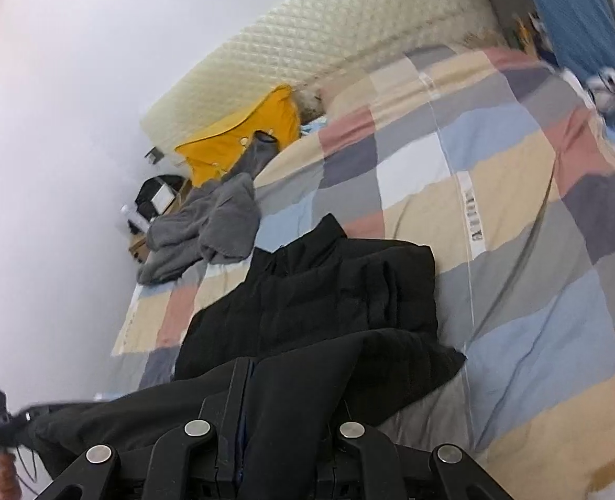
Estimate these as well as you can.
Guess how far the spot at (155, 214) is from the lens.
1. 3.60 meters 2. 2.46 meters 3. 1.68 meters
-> 3. 1.68 meters
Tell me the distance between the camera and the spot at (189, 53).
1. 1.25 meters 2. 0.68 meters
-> 1. 1.25 meters
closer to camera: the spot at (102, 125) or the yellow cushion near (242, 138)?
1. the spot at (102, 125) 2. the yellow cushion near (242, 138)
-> 2. the yellow cushion near (242, 138)
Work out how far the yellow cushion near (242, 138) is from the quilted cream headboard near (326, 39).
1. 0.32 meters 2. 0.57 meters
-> 2. 0.57 meters
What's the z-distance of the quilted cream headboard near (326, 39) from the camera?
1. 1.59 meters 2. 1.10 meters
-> 2. 1.10 meters
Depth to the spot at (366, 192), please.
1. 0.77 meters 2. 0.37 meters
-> 1. 0.77 meters
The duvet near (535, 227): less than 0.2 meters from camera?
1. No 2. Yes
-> 1. No
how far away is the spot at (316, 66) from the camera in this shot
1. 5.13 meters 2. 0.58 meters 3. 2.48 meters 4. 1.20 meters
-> 4. 1.20 meters
